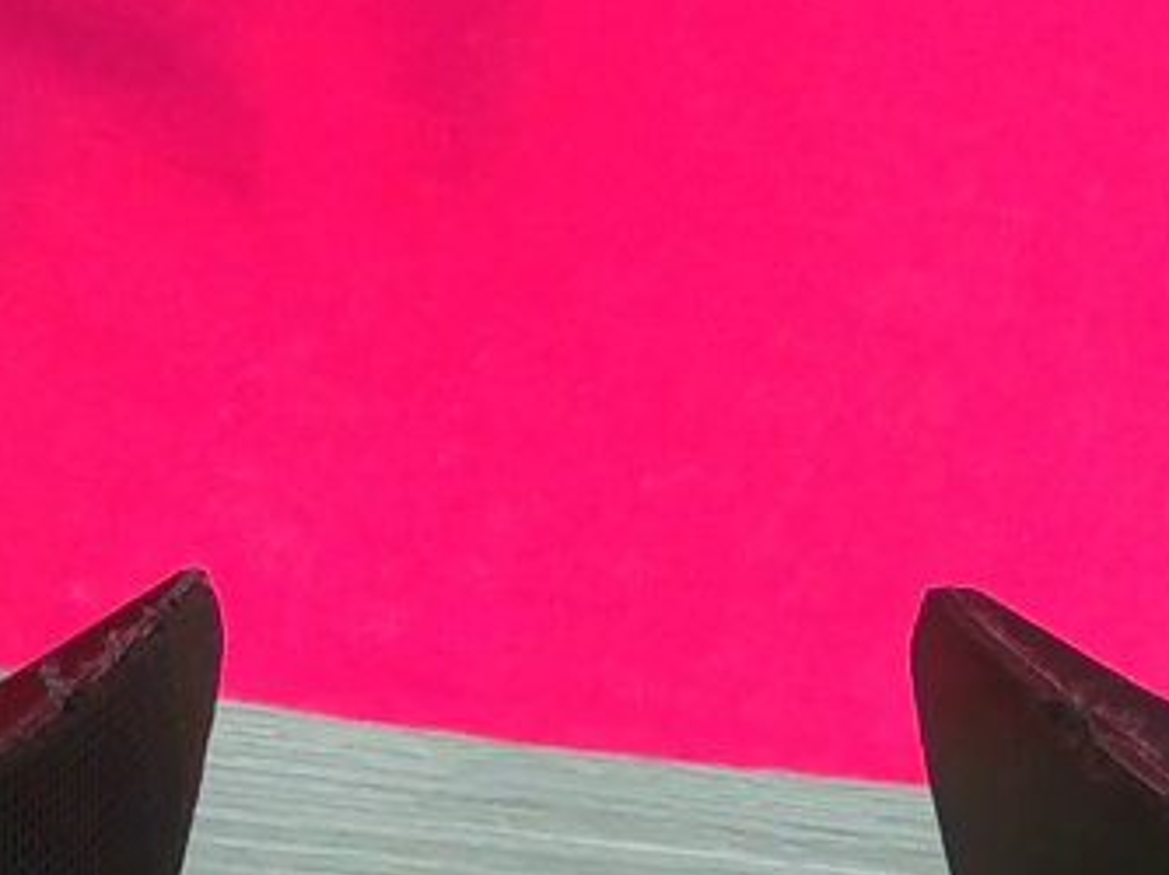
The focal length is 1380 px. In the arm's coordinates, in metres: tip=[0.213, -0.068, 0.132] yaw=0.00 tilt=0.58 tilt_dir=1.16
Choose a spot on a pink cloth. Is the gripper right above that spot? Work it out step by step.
Pink cloth: pixel (593, 141)
Going straight down, the gripper lands at: (421, 320)
Error right in the picture ≈ 0.033 m
Error up in the picture ≈ 0.032 m
Picture right, in the arm's axes = (cos(yaw), sin(yaw)) = (cos(0.00), sin(0.00)) = (1.000, 0.000)
Picture up, in the arm's axes = (-sin(yaw), cos(yaw)) = (0.000, 1.000)
Move = error right × picture right + error up × picture up = 0.033 × (1.000, 0.000) + 0.032 × (0.000, 1.000) = (0.033, 0.032) m
New position = tip + move = (0.213, -0.068) + (0.033, 0.032) = (0.246, -0.036) m
Distance to move = √(0.033² + 0.032²) = 0.046 m
Lined up (within 0.02 m)? 0.046 ≥ 0.02, so no
